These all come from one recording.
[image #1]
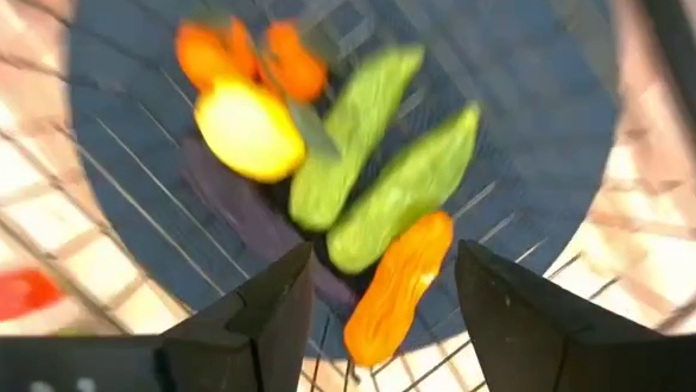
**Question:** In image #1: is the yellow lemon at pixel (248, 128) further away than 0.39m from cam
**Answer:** nope

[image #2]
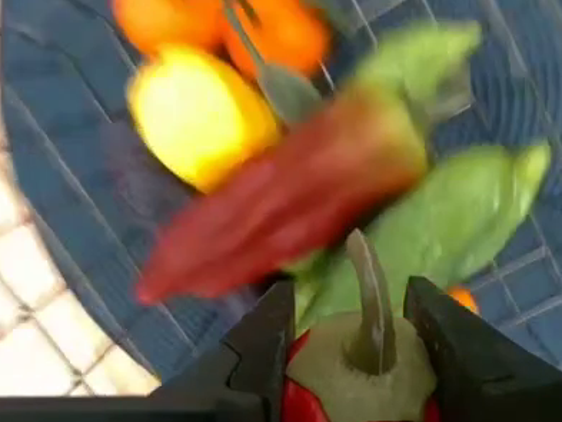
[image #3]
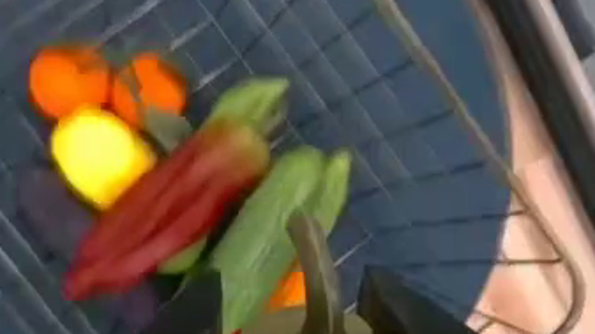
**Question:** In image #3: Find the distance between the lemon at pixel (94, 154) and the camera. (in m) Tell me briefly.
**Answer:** 0.286m.

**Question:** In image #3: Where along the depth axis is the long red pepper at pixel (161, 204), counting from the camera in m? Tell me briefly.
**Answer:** It's roughly 0.280m from the lens.

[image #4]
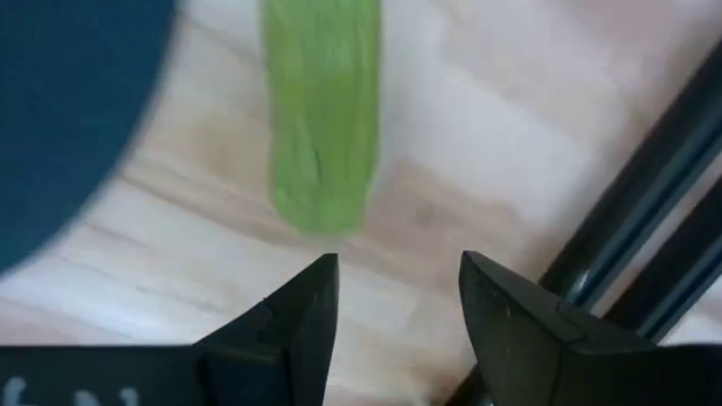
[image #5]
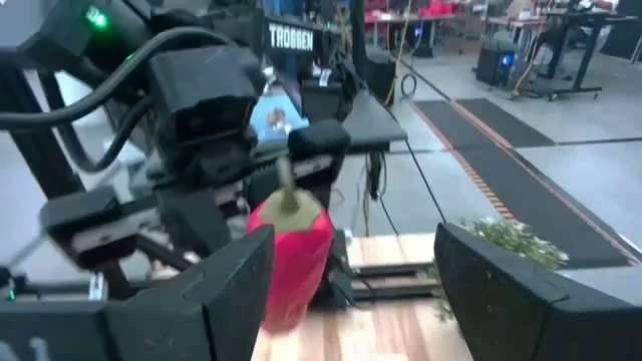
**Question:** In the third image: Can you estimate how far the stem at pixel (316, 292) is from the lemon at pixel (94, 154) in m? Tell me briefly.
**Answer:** 0.231m

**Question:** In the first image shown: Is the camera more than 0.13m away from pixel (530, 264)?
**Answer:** yep

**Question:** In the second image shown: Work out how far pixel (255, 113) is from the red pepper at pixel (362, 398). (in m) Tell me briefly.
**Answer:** Around 0.136m, point to point.

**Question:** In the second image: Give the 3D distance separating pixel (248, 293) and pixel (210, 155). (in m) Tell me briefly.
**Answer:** It comes to 0.068m.

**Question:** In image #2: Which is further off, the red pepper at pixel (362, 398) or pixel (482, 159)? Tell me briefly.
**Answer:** It would be pixel (482, 159).

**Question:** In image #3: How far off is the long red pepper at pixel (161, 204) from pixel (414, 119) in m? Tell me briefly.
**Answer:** Straight line: 0.195m.

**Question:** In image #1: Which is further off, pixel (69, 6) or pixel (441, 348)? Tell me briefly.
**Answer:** It's pixel (441, 348).

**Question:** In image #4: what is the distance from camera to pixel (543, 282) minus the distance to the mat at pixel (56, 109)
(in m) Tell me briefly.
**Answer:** 0.062m more distance.

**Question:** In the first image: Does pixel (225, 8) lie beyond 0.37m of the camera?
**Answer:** nope

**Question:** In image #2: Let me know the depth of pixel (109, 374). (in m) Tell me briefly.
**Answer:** It's roughly 0.277m from the lens.

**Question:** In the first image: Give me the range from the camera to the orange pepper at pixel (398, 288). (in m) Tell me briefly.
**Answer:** 0.249m from the camera.

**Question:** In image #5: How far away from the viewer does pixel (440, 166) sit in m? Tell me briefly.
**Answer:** I'd estimate 2.498m.

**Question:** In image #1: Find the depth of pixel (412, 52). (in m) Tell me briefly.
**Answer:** The depth is 0.227m.

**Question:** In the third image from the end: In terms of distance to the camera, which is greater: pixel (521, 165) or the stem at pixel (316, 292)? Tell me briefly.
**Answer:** I think pixel (521, 165).

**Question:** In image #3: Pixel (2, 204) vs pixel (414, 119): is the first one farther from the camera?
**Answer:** nope

